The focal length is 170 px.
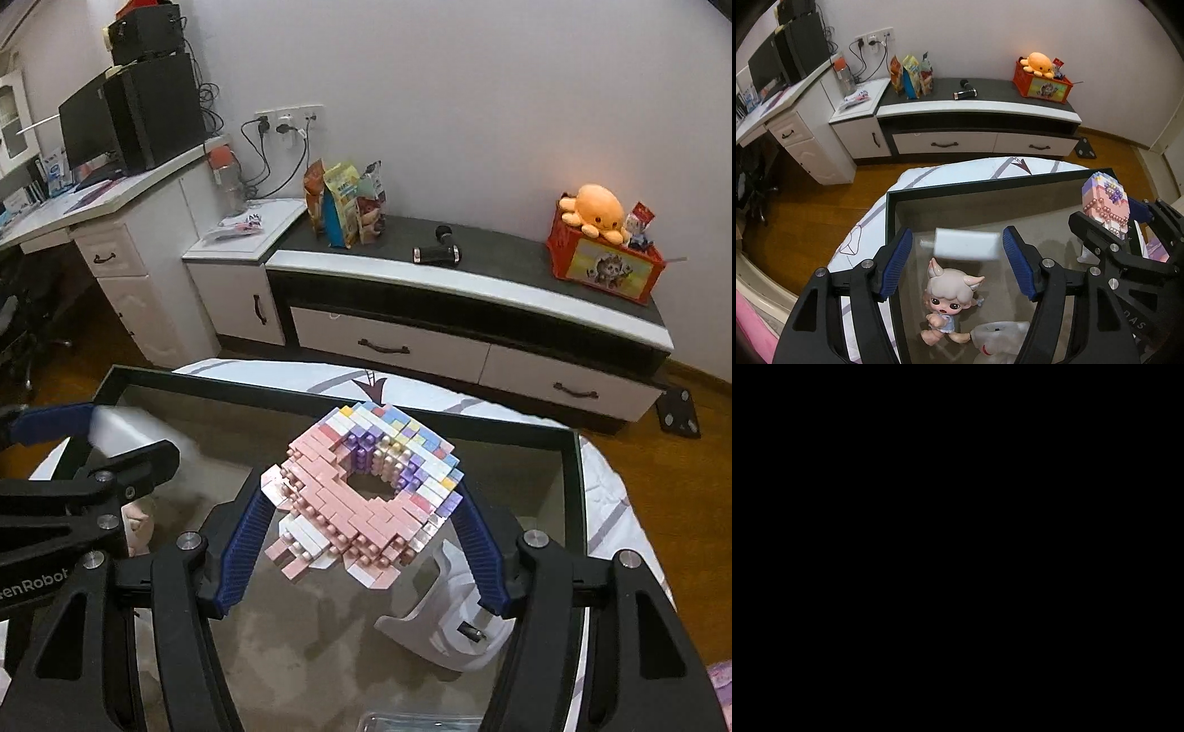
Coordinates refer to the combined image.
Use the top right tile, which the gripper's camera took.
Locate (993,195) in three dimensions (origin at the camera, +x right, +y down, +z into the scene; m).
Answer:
(0.032, 0.009, 0.147)

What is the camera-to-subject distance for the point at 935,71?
29.90 inches

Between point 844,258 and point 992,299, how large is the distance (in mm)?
150

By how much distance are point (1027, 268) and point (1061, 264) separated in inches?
4.38

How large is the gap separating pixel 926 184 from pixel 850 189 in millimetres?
882

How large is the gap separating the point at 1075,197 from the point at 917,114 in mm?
658

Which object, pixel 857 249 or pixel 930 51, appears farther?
pixel 930 51

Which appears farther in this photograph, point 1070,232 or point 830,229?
point 830,229

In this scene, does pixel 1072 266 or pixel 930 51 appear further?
pixel 930 51

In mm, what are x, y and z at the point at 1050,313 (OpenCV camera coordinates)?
(32, 44, 40)

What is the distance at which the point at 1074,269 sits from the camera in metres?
0.133

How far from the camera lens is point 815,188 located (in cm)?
85.4

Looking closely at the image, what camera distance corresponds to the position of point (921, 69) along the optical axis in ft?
2.042

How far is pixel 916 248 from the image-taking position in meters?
0.147

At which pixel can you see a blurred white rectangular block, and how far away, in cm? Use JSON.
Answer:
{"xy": [965, 243], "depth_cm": 11.5}

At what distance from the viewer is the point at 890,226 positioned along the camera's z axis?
117mm

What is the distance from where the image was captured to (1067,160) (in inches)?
38.62

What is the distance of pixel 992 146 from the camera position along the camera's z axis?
0.846m

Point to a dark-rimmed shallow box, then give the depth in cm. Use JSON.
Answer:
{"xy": [932, 188], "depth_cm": 12.8}
